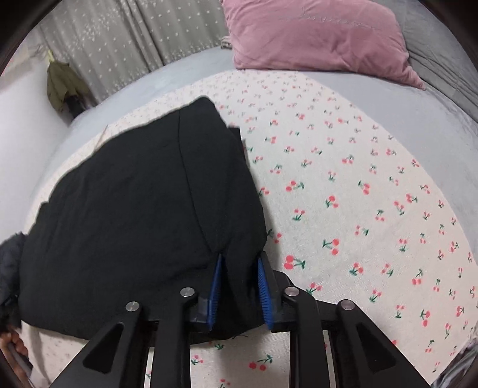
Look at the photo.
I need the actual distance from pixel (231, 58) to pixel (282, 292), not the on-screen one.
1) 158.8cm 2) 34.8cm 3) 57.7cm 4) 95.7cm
4

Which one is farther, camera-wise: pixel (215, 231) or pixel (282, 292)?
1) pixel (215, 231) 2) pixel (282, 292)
1

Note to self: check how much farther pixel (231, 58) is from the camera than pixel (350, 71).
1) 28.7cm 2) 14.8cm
1

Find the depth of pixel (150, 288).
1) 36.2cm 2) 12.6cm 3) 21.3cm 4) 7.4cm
2

